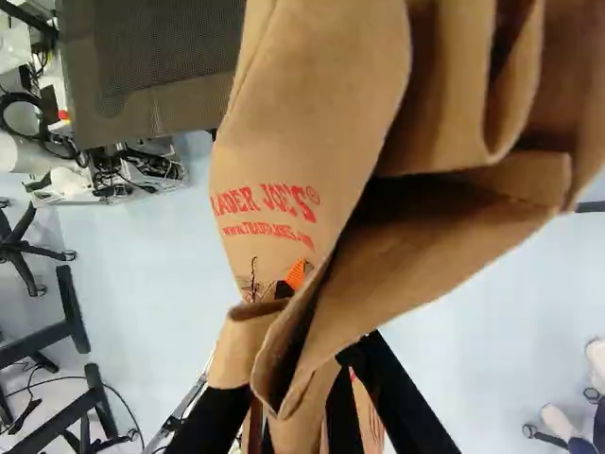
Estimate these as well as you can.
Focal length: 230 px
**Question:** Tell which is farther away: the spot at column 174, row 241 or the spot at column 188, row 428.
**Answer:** the spot at column 174, row 241

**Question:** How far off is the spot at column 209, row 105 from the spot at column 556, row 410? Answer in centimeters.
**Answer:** roughly 211.9 cm

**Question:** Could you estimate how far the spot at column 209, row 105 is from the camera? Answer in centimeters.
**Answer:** roughly 52.6 cm

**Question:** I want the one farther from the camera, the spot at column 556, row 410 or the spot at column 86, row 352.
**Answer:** the spot at column 86, row 352

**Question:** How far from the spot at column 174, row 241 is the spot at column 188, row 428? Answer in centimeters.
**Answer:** roughly 143.1 cm

